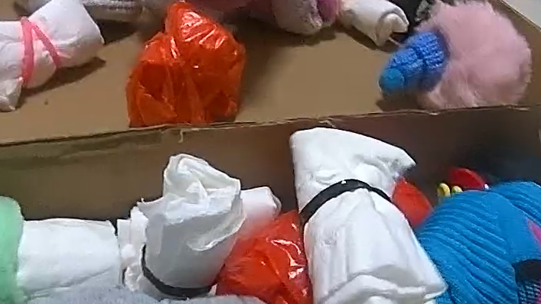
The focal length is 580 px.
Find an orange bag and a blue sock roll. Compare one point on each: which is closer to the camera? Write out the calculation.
Orange bag: at (184, 64), depth ≈ 20.1 cm
Blue sock roll: at (505, 271), depth ≈ 14.2 cm
Compare the depths: 14.2 < 20.1
Closer to the camera: blue sock roll
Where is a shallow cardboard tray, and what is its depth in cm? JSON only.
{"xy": [39, 163], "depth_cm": 15.9}
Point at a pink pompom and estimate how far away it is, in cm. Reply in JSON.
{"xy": [478, 52], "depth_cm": 24.7}
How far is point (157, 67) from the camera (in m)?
0.203
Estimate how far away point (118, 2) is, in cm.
27.5
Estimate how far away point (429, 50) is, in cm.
25.2
